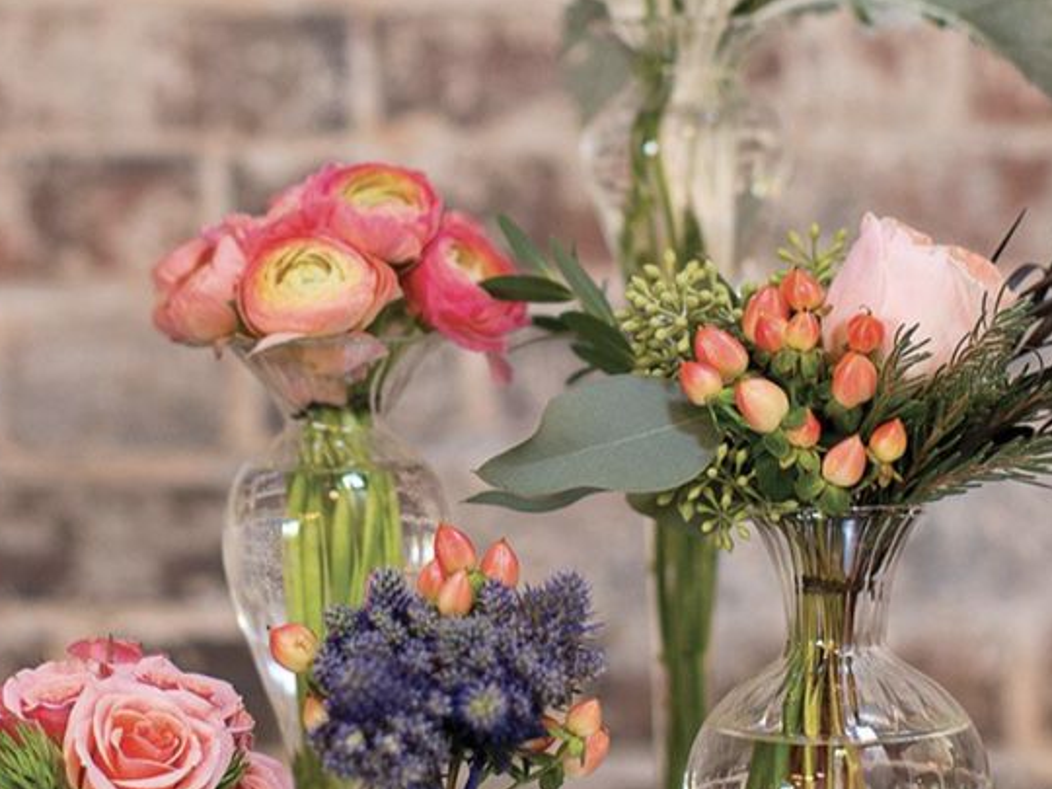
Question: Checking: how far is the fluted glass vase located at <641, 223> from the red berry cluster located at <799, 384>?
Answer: 20.3 cm

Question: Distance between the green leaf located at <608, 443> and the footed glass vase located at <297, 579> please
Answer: 13.3 cm

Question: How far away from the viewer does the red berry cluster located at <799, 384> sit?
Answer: 110.8 cm

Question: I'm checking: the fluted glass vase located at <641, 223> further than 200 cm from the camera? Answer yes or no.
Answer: no

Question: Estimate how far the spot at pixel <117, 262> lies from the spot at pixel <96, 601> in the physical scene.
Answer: 13.4 cm

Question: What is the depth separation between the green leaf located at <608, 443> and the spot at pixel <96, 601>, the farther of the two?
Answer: 45.0 cm

